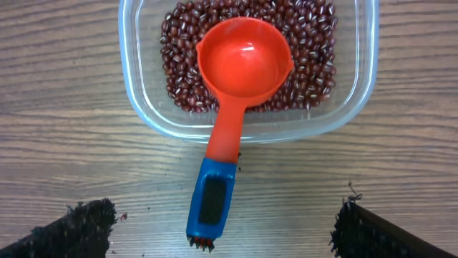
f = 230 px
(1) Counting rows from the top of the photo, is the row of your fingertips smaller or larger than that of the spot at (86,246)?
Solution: The row number is smaller for the fingertips.
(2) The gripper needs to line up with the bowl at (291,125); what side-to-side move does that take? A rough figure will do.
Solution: 4 cm to the right.
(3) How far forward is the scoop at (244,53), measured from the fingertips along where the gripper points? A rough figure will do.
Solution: Roughly 11 cm ahead of the tips.
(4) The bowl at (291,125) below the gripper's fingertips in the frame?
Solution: No.
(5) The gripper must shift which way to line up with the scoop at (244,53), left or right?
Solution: Easy: right.
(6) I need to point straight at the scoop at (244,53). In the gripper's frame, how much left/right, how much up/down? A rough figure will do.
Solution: The gripper should go 1 cm to the right and 5 cm up.
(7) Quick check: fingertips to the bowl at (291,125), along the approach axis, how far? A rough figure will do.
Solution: Close to 7 cm.
